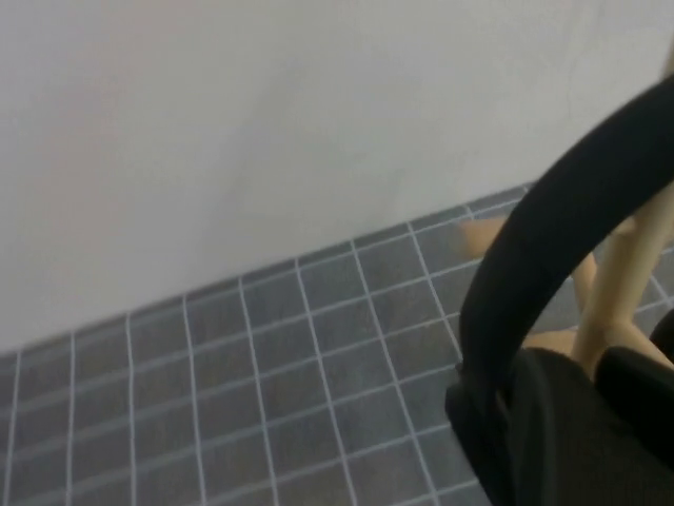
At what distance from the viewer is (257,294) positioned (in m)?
0.546

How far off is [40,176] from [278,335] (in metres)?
0.210

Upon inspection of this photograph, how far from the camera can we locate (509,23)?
0.427 meters

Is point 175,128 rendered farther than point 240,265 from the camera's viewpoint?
No

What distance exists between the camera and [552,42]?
0.446 meters

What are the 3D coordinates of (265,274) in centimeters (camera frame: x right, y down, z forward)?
(-5.6, 1.1, 55.5)

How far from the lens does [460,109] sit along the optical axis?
0.471m

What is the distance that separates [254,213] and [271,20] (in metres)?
0.159

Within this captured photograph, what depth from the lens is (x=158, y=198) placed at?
47.1 cm

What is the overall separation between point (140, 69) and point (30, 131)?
84mm

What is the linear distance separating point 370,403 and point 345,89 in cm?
22.2

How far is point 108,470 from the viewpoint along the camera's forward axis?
48.0 cm

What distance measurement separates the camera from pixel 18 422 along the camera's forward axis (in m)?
0.527

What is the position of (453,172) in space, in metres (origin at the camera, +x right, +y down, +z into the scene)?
(0.100, -0.072, 0.517)

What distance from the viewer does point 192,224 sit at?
0.498 meters

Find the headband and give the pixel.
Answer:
(558, 211)

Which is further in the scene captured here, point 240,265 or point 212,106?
point 240,265
